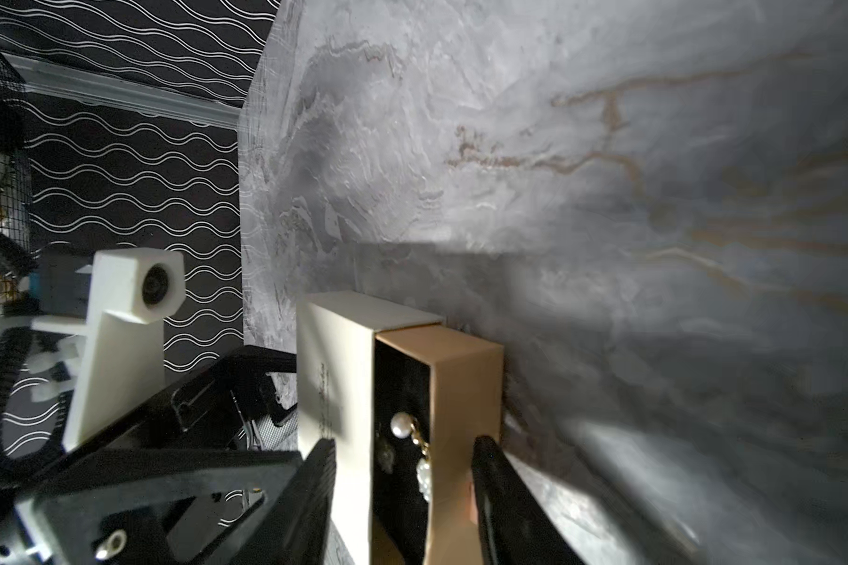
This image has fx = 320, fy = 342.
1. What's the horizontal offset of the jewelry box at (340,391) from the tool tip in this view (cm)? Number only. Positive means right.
-3.0
